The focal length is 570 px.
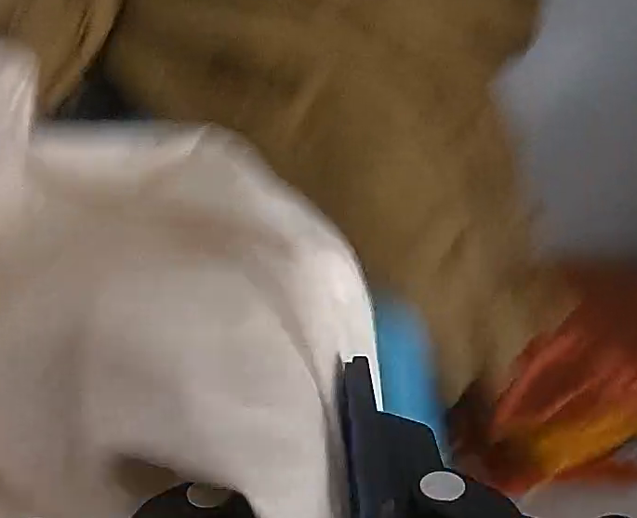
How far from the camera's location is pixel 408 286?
10.70 inches

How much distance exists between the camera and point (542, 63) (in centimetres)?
48.9

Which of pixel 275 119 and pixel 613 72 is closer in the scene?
pixel 275 119

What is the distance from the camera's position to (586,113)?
530mm

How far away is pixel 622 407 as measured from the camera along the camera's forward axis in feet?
1.938

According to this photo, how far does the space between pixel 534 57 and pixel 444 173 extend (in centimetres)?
25.3

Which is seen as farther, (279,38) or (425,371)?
(279,38)

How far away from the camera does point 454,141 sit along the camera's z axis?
33.6 centimetres

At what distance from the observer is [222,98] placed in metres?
0.326

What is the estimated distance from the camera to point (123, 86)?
353mm

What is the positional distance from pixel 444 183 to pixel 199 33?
18.0cm

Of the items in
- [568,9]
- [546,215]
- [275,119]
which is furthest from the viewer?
[546,215]

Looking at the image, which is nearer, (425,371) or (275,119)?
(425,371)

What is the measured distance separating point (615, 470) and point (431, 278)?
23.49 inches

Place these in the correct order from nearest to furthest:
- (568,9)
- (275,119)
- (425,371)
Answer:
(425,371) → (275,119) → (568,9)

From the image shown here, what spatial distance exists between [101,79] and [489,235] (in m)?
0.272

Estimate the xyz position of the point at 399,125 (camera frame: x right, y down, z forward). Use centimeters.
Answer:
(4.5, -7.4, 31.3)

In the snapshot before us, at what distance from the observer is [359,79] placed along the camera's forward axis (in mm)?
320

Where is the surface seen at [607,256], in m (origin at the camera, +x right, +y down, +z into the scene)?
(0.374, 0.000, 0.680)

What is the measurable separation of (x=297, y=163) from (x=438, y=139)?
0.087 meters

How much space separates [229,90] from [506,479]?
545mm

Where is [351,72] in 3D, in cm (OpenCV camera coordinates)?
(1.9, -10.8, 32.0)

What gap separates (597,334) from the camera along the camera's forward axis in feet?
2.093
